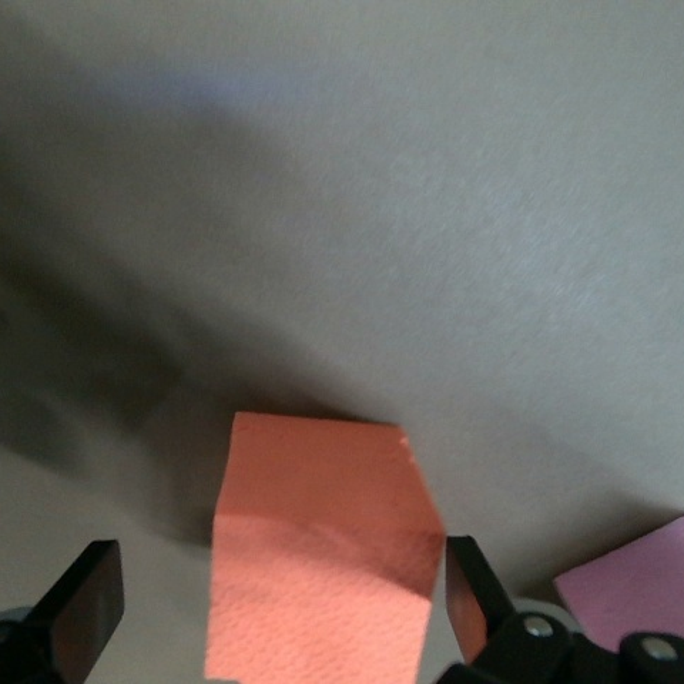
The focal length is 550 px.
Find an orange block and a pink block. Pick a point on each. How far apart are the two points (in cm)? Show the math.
Orange block: at (328, 533), depth ≈ 13.7 cm
Pink block: at (677, 580), depth ≈ 19.3 cm
Offset across the image ≈ 12.9 cm
Depth offset = 19.3 - 13.7 = 5.6 cm
Straight-line distance = sqrt(offset across the image^2 + depth offset^2) = sqrt(12.9^2 + 5.6^2) = 14.1 cm
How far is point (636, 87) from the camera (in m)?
0.168
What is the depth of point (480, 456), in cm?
20.2
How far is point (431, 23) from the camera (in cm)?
16.1
